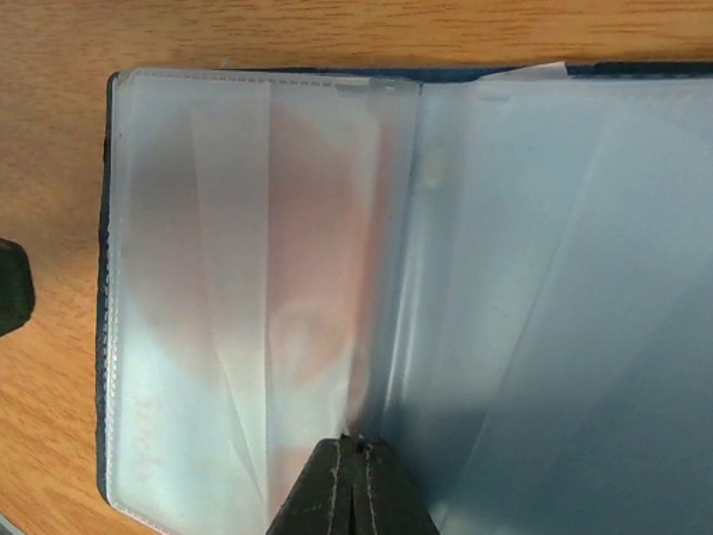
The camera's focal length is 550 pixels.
* **depth to the surface at (x=403, y=181):** 8.5 cm
* **depth to the surface at (x=618, y=436):** 7.5 cm
* **the surface at (x=677, y=464) vs the surface at (x=155, y=80) nearer camera:** the surface at (x=677, y=464)
* **dist the surface at (x=155, y=80) to the surface at (x=677, y=464):** 10.6 cm
